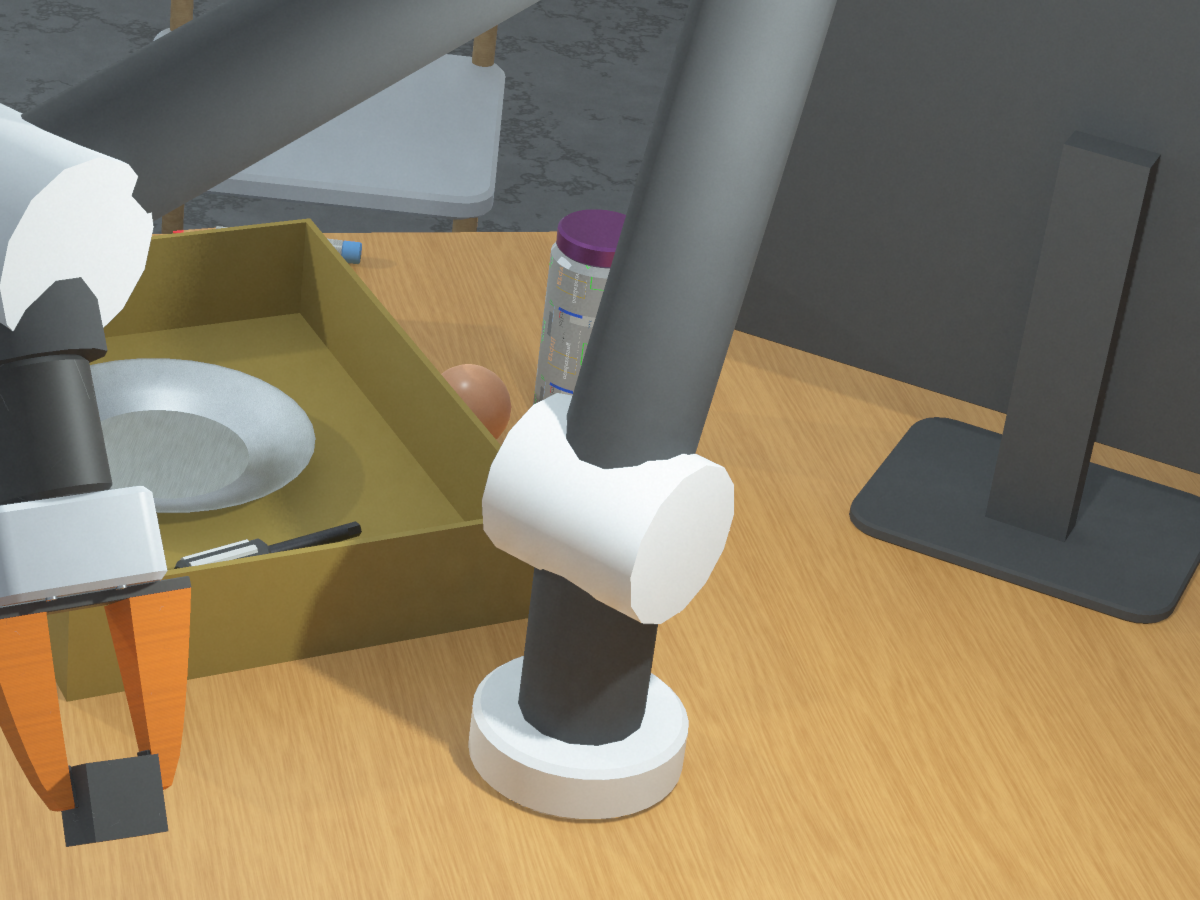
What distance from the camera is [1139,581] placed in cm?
187.2

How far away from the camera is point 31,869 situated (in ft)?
4.99

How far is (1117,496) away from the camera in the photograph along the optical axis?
1.96 metres

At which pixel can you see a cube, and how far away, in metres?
(116,801), 1.291 metres

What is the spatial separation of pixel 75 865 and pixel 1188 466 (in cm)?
76.7

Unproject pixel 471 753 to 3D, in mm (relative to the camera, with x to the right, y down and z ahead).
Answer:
(-72, 170, 1637)

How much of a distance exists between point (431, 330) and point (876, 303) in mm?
342

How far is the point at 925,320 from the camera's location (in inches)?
75.07

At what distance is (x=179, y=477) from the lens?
185.5 cm

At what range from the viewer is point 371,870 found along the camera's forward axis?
1.55 m

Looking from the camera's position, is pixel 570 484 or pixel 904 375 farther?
pixel 904 375

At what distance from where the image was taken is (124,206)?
4.324 feet

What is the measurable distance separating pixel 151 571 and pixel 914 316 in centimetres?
73.3

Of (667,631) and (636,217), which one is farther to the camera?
(667,631)

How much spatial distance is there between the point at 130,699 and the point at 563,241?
2.163 feet

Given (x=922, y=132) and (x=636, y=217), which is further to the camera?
(x=922, y=132)

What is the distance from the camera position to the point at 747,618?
5.911 ft

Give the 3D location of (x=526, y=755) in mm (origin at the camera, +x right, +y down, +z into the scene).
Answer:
(-40, 167, 1596)
